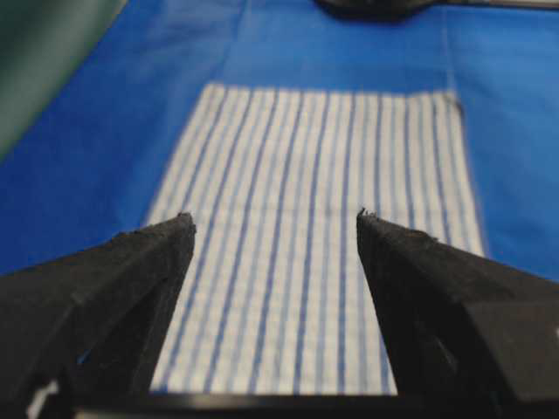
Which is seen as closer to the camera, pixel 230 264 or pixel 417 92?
pixel 230 264

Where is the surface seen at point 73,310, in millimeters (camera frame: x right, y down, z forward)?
(-33, 17, 92)

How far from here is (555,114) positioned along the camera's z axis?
1.810 feet

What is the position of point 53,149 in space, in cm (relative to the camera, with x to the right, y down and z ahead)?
(-20.4, -5.3, 52.5)

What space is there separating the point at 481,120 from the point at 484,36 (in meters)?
0.19

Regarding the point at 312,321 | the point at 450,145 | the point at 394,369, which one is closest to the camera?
the point at 394,369

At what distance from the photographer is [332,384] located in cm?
34.4

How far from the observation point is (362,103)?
57.2 cm

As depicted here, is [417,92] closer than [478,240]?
No

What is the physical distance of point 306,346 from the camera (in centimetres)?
36.4

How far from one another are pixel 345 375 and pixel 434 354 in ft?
0.76

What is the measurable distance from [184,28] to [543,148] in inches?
17.57

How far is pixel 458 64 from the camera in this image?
2.062 feet

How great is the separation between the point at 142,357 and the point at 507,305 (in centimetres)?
8.0

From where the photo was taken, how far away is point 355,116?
1.823ft

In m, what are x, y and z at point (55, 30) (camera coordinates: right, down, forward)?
(-0.241, -0.198, 0.622)

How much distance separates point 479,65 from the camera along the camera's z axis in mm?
624

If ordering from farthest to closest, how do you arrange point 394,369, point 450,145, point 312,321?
1. point 450,145
2. point 312,321
3. point 394,369

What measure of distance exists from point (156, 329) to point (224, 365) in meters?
0.23

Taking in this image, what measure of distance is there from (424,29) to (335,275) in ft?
1.38

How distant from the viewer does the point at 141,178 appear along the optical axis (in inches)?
19.32

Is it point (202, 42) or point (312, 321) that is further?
point (202, 42)

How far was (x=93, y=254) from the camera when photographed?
0.12 m
